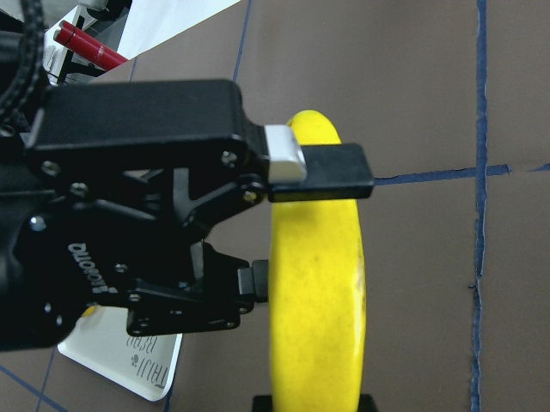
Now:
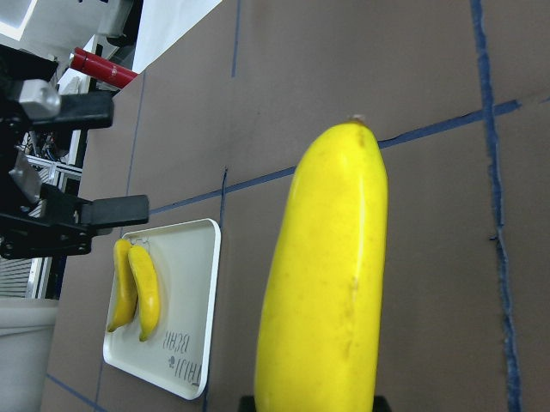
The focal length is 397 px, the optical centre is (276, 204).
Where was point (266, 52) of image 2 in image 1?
[271, 69]
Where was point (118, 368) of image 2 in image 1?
[71, 359]
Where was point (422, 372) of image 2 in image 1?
[392, 400]
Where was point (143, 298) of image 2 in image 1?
hidden
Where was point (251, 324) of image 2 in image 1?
[225, 333]
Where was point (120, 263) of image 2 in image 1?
hidden
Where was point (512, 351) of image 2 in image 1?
[477, 390]
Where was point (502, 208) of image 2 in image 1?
[483, 260]
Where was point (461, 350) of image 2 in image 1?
[431, 384]
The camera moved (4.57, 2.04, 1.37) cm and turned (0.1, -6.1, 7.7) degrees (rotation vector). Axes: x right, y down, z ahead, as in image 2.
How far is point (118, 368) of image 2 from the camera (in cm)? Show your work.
Same point in image 1: (71, 359)
Lens distortion: small
With the camera's turn undone = (71, 359) rotated by (-0.1, 6.1, -7.7) degrees = (143, 375)
Shift in x = 143 − 118 = 25 px
Pixels from centre = 143 − 276 = -133 px
Depth = (focal length × move right − pixels from centre × move ahead) / shift = (397 × 4.57 − (-133) × 1.37) / 25 = (1814.29 − (-182.21)) / 25 = 1996.5 / 25 = 79.9 cm
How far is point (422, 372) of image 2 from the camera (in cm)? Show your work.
Same point in image 1: (392, 400)
Lens distortion: small
With the camera's turn undone = (392, 400) rotated by (-0.1, 6.1, -7.7) degrees = (466, 388)
Shift in x = 466 − 422 = 44 px
Pixels from centre = 466 − 276 = 190 px
Depth = (focal length × move right − pixels from centre × move ahead) / shift = (397 × 4.57 − 190 × 1.37) / 44 = (1814.29 − 260.3) / 44 = 1553.99 / 44 = 35.3 cm
